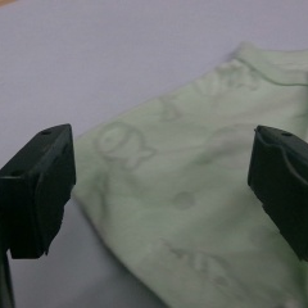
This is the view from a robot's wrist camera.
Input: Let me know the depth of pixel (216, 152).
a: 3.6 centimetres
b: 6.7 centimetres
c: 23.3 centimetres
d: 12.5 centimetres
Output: d
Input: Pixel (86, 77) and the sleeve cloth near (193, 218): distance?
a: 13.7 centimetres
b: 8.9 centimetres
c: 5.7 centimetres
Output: b
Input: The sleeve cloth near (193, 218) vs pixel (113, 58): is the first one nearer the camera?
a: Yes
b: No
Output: a
